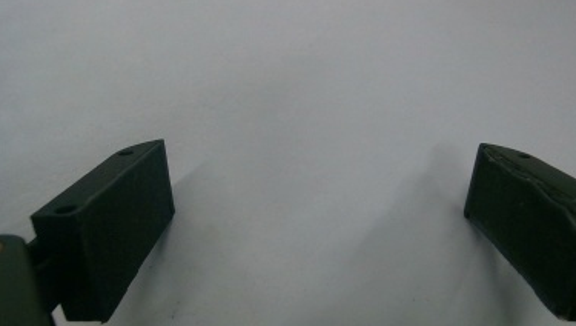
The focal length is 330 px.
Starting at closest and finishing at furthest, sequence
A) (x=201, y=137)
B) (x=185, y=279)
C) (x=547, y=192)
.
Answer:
(x=547, y=192)
(x=185, y=279)
(x=201, y=137)

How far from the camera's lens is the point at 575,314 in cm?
6.0

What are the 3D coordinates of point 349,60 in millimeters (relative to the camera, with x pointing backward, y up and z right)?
(-128, 39, 24)

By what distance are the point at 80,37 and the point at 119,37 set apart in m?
0.01

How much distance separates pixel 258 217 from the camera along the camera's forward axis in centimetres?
9.9

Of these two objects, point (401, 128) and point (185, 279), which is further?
point (401, 128)

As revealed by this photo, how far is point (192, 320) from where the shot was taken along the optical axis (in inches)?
3.39

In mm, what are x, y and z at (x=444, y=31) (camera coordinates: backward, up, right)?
(-137, 55, 65)

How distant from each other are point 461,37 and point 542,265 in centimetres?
10.2

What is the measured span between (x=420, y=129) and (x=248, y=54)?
0.229 feet

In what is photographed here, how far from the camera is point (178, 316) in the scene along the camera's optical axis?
87mm

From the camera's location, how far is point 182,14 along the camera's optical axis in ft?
0.46

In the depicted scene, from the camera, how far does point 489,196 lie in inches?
3.22

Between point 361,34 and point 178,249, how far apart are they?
10.6 centimetres

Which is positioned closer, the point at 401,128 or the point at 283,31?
the point at 401,128

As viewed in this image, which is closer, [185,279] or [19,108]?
[185,279]

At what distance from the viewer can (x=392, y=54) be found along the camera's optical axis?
130mm

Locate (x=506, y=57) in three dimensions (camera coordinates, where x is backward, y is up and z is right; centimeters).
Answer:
(-13.0, 4.2, 8.7)

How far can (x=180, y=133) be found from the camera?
11.3 cm

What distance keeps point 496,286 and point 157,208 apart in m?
0.09

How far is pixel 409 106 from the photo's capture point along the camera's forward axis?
0.388ft

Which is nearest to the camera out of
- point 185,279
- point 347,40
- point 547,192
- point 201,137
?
point 547,192

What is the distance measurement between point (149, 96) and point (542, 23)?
0.17m
